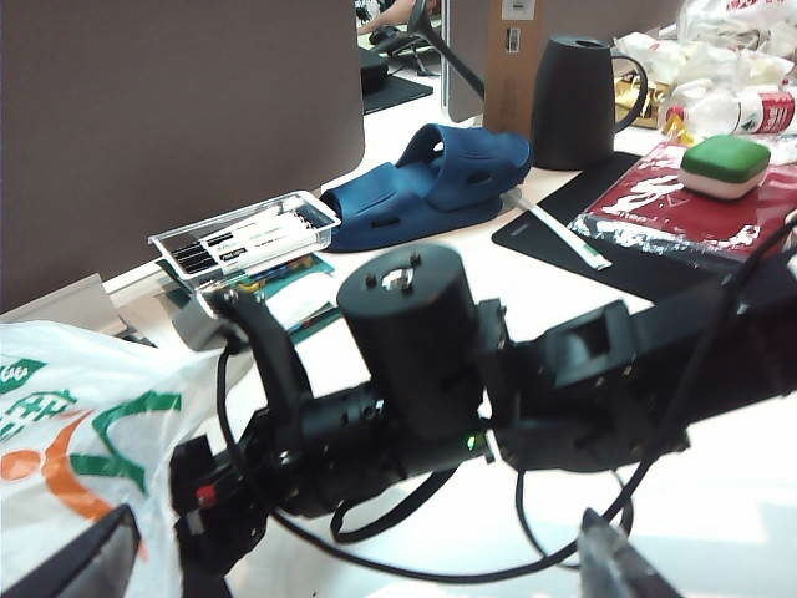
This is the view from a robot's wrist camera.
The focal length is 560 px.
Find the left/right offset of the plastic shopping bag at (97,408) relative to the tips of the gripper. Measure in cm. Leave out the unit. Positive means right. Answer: -15.8
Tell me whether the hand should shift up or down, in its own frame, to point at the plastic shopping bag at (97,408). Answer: down
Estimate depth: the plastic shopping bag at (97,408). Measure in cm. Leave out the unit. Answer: 30.3
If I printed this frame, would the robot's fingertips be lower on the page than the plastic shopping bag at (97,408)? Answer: yes
